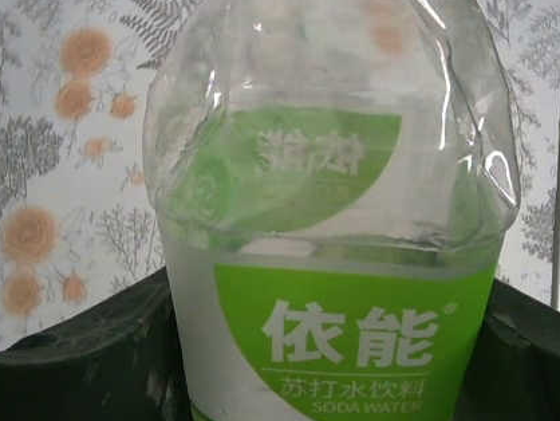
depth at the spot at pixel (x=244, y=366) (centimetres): 8.4
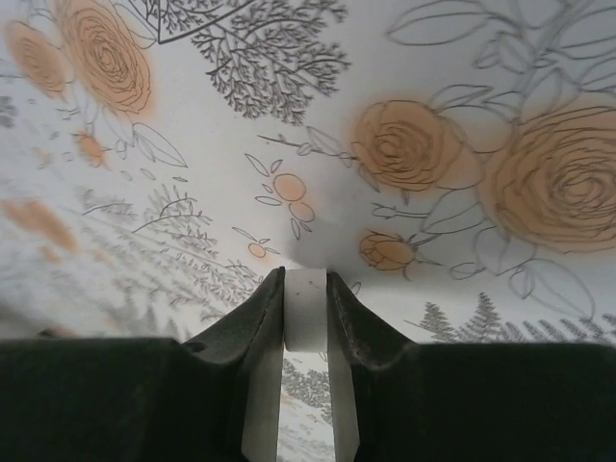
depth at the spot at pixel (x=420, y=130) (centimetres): 9.5
